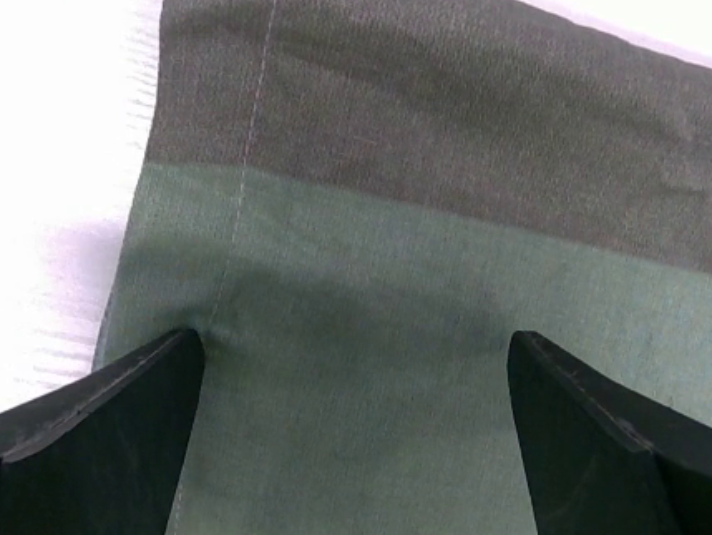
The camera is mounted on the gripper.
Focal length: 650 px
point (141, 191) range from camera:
14.2 centimeters.
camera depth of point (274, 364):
15.2 centimeters.
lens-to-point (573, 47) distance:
14.8 centimeters.
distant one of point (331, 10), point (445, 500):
Point (445, 500).
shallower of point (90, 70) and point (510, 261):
Point (90, 70).
